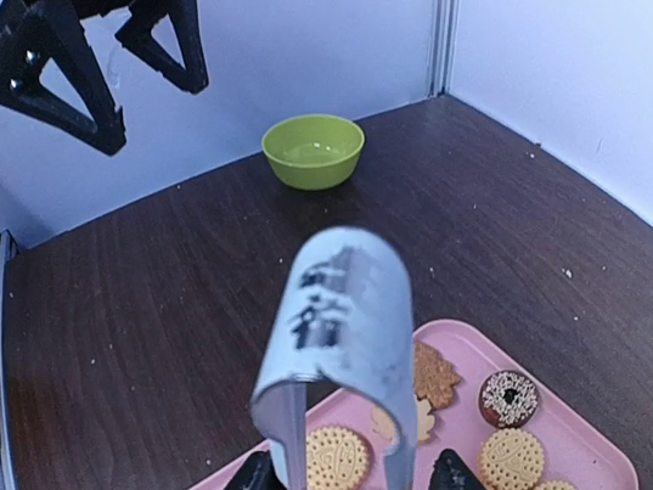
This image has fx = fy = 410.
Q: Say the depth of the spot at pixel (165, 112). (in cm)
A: 48.7
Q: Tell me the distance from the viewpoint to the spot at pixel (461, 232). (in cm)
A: 40.6
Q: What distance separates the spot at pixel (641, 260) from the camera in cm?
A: 36.3
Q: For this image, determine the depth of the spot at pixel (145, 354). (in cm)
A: 31.8
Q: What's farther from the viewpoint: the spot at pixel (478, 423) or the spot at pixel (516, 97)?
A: spot at pixel (516, 97)
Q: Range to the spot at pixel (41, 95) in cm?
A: 15.9
